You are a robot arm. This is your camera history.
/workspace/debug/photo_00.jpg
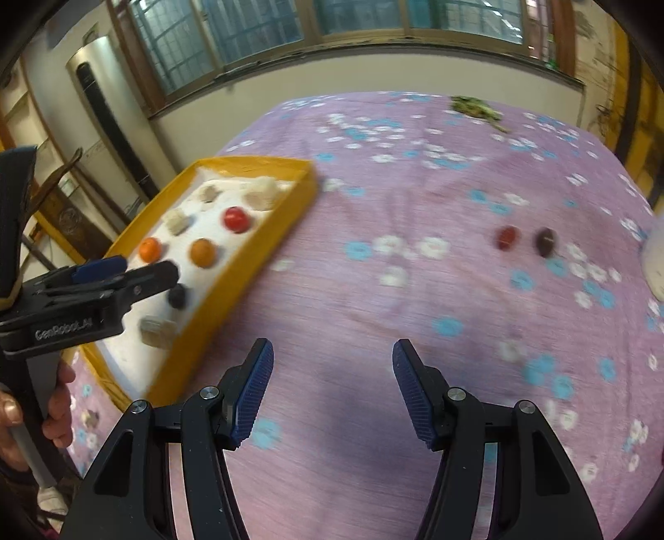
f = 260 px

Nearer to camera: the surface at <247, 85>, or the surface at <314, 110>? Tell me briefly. Going with the surface at <314, 110>.
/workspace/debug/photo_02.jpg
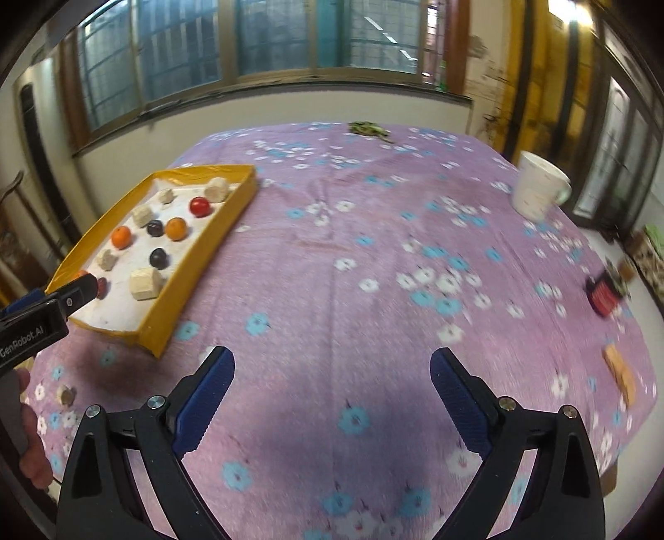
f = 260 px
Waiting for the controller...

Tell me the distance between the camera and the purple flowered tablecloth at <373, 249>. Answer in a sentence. The purple flowered tablecloth at <373, 249> sits about 281 mm away.
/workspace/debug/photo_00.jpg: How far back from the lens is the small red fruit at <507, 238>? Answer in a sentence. The small red fruit at <507, 238> sits about 188 mm away.
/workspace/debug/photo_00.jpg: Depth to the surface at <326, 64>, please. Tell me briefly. Close to 913 mm.
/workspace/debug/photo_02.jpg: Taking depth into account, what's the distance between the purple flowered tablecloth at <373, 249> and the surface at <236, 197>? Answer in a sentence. I'd say 187 mm.
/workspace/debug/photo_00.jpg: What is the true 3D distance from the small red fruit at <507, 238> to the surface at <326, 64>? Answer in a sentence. I'd say 1234 mm.
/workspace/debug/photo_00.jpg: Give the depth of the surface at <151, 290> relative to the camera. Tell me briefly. Somewhere near 120 mm.
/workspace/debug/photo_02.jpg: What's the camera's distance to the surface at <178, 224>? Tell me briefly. 281 mm or so.
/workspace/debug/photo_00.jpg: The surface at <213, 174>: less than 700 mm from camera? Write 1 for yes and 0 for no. 1
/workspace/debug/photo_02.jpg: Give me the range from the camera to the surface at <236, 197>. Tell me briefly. 305 mm or so.
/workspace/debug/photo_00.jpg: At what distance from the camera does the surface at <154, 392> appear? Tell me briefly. 145 mm or so.
